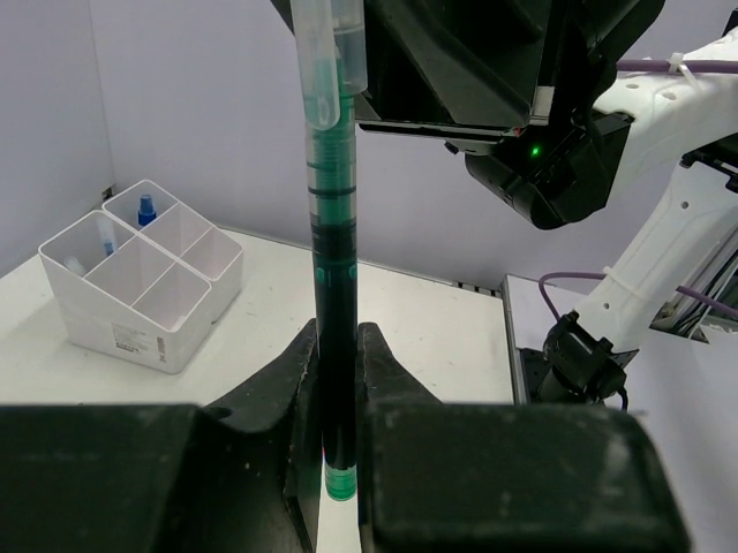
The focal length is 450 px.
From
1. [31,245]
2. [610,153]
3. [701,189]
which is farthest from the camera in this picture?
[31,245]

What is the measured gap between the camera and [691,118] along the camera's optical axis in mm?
285

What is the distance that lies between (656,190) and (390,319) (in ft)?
1.502

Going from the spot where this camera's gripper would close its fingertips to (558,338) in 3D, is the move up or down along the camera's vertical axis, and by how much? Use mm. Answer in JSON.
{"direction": "down", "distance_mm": 49}

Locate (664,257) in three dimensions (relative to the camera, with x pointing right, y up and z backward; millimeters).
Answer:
(290, 22, -426)

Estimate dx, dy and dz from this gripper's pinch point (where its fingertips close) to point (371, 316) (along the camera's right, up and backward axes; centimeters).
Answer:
(2.2, -3.6, -52.7)

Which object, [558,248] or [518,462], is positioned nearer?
[518,462]

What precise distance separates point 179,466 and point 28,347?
24.17 inches

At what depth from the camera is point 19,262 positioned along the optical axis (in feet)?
2.187

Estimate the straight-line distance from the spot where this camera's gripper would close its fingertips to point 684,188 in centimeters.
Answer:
41.0

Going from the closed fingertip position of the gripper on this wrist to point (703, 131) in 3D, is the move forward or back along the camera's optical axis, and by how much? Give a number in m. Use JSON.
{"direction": "forward", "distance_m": 0.154}

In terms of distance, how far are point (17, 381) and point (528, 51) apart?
0.577 meters

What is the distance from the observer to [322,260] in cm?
9.8

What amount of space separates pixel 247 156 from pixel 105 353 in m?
0.398

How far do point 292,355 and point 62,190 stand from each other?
78.4 centimetres

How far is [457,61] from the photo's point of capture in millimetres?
98

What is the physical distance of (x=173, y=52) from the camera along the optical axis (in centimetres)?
69.5

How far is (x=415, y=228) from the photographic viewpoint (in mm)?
793

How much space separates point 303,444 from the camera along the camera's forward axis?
7.7cm

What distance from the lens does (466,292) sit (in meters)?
0.768

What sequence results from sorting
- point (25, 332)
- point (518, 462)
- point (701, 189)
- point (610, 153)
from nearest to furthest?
point (518, 462) < point (610, 153) < point (701, 189) < point (25, 332)

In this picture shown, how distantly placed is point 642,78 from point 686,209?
18.1 cm

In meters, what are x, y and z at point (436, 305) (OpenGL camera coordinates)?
(0.121, -0.040, -0.723)

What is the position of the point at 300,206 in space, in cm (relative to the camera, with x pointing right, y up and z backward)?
(-10.7, 13.2, -80.6)

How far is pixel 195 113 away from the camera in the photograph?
0.743 meters

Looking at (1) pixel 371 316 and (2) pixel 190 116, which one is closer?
(1) pixel 371 316

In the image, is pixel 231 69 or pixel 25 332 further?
pixel 231 69
